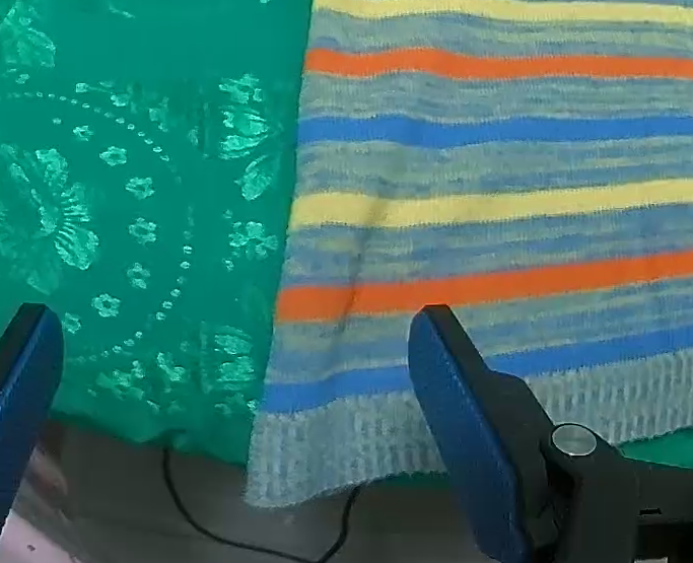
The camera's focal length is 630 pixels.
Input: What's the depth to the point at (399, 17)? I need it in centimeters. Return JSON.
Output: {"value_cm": 20.8}
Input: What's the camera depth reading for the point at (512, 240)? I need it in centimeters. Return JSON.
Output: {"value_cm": 19.3}
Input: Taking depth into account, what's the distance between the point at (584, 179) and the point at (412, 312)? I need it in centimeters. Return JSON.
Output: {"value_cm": 7.4}
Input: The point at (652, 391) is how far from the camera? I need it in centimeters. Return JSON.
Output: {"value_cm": 18.4}
